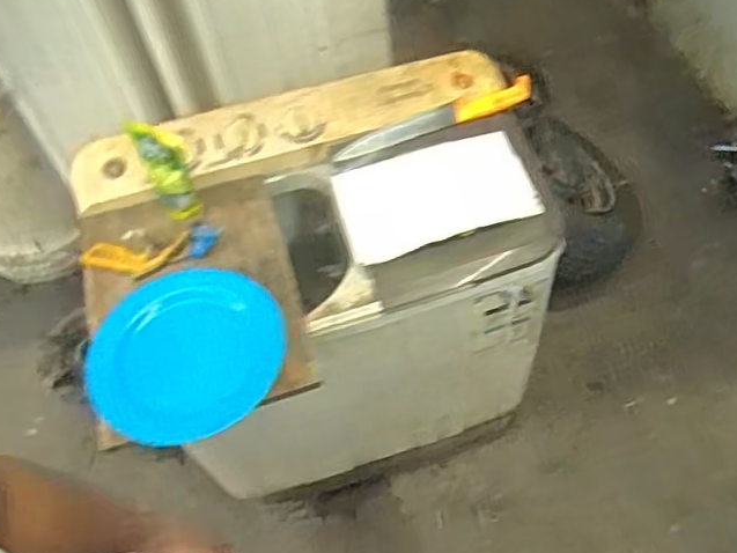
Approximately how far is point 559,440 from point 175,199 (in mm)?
1017

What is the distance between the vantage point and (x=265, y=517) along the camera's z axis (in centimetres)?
154.1

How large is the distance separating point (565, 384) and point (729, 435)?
0.384 meters

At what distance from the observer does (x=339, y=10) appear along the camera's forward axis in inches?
44.65

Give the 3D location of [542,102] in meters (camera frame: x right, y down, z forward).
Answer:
(0.360, -0.361, 1.424)

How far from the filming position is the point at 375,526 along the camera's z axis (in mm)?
1522

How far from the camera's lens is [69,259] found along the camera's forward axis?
1.857 meters

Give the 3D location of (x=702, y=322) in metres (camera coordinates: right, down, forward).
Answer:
(0.840, 0.115, 1.697)

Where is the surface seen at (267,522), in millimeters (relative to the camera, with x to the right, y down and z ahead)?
(-216, 532, 1536)

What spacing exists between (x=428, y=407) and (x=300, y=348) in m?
0.445

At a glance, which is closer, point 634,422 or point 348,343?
point 348,343

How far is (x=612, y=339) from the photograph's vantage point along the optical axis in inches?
66.26

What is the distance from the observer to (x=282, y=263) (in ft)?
3.322

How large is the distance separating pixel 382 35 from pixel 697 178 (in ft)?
4.003

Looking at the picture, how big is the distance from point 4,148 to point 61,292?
0.447 m

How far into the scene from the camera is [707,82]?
2117 mm

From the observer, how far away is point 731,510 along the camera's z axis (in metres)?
1.462

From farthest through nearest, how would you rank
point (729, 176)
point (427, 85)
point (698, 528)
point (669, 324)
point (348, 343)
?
point (729, 176) → point (669, 324) → point (698, 528) → point (427, 85) → point (348, 343)

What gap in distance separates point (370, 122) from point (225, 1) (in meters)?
0.296

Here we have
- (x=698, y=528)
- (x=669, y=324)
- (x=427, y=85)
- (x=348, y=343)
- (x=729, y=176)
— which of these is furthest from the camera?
(x=729, y=176)

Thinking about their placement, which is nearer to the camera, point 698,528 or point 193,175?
point 193,175

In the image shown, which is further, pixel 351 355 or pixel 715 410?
pixel 715 410

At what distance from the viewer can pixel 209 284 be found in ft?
3.172
